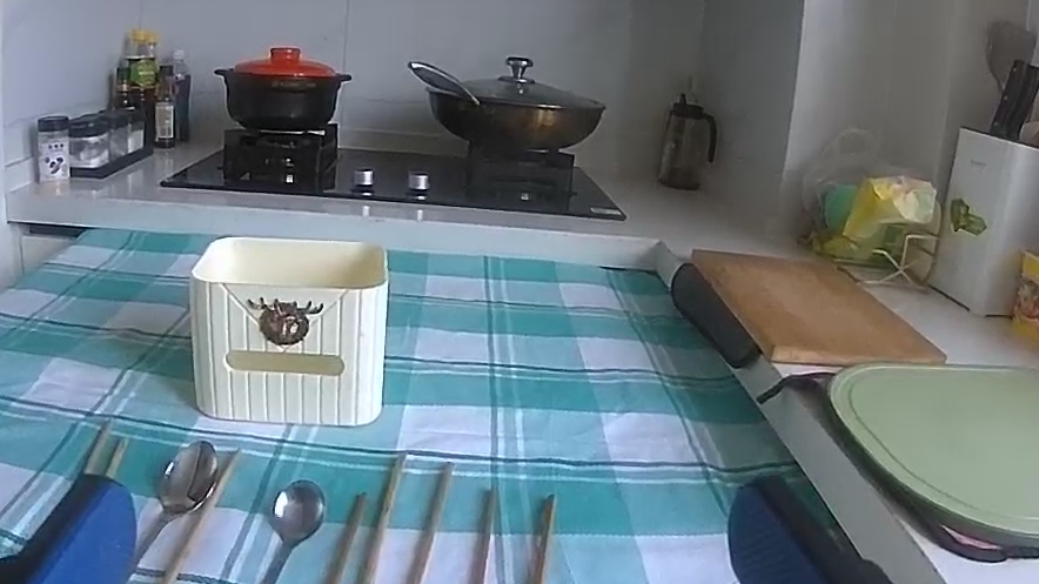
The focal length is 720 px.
Operator: With col = 1 - int(2 * x / width), which index would the wooden board at (803, 308) get, column 1 or column 0?
Robot: Column 0.
Operator: Does the black pot at (287, 91) fall inside the right half of the frame?
Robot: No.
